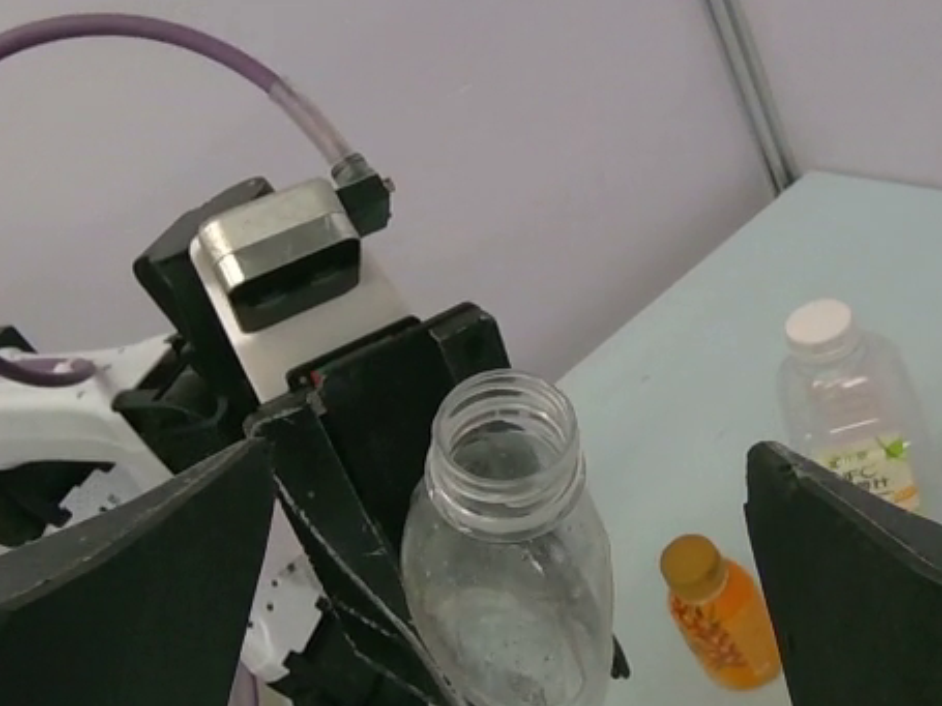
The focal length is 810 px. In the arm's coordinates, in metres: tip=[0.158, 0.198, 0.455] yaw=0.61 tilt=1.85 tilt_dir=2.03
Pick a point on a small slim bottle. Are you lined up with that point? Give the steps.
Small slim bottle: pixel (719, 607)
Spot straight below the gripper: (543, 503)
Error right in the picture ≈ -0.033 m, after correcting for the viewing angle (in raw pixels, the point is right of the landing spot)
Error up in the picture ≈ 0.235 m, after correcting for the viewing angle (in raw pixels, the point is below the landing spot)
Picture right, in the arm's axes = (cos(yaw), sin(yaw)) = (cos(0.61), sin(0.61)) = (0.820, 0.573)
Picture up, in the arm's axes = (-sin(yaw), cos(yaw)) = (-0.573, 0.820)
Move = error right × picture right + error up × picture up = -0.033 × (0.820, 0.573) + 0.235 × (-0.573, 0.820) = (-0.162, 0.174) m
Target = tip + move = (0.158, 0.198) + (-0.162, 0.174) = (-0.004, 0.372) m
Length of the move = √((-0.162)² + 0.174²) = 0.238 m
Lined up (within 0.02 m)? 0.238 ≥ 0.02, so no
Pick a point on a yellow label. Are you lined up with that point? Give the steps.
Yellow label: pixel (874, 462)
Spot straight below the gripper: (543, 503)
Error right in the picture ≈ 0.090 m
Error up in the picture ≈ 0.254 m
Picture right, in the arm's axes = (cos(yaw), sin(yaw)) = (cos(0.61), sin(0.61)) = (0.820, 0.573)
Picture up, in the arm's axes = (-sin(yaw), cos(yaw)) = (-0.573, 0.820)
Move = error right × picture right + error up × picture up = 0.090 × (0.820, 0.573) + 0.254 × (-0.573, 0.820) = (-0.072, 0.260) m
Target = tip + move = (0.158, 0.198) + (-0.072, 0.260) = (0.086, 0.458) m
Length of the move = √((-0.072)² + 0.260²) = 0.270 m
Lined up (within 0.02 m)? 0.270 ≥ 0.02, so no
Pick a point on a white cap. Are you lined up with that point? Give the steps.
White cap: pixel (820, 328)
Spot straight below the gripper: (543, 503)
Error right in the picture ≈ 0.091 m
Error up in the picture ≈ 0.285 m
Picture right, in the arm's axes = (cos(yaw), sin(yaw)) = (cos(0.61), sin(0.61)) = (0.820, 0.573)
Picture up, in the arm's axes = (-sin(yaw), cos(yaw)) = (-0.573, 0.820)
Move = error right × picture right + error up × picture up = 0.091 × (0.820, 0.573) + 0.285 × (-0.573, 0.820) = (-0.089, 0.286) m
Target = tip + move = (0.158, 0.198) + (-0.089, 0.286) = (0.069, 0.484) m
Length of the move = √((-0.089)² + 0.286²) = 0.300 m
Lined up (within 0.02 m)? 0.300 ≥ 0.02, so no
